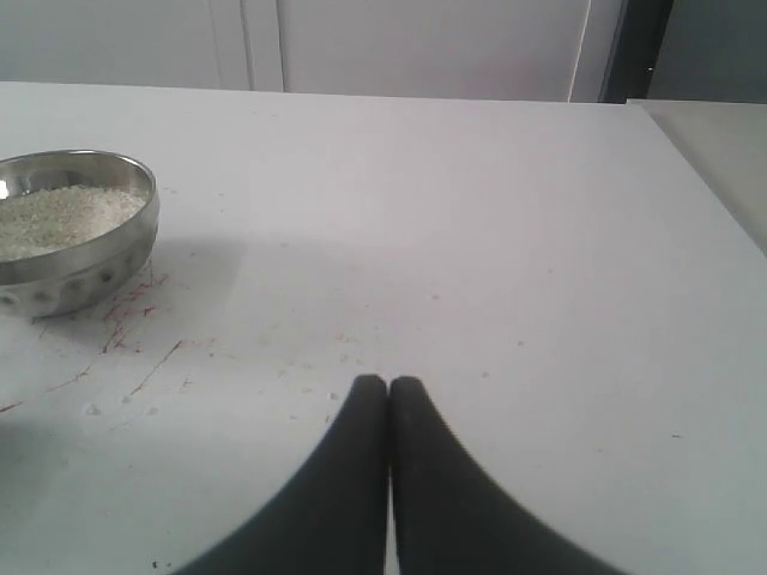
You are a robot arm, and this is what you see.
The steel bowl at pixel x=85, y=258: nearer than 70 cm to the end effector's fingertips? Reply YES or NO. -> YES
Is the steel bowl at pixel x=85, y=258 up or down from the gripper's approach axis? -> down
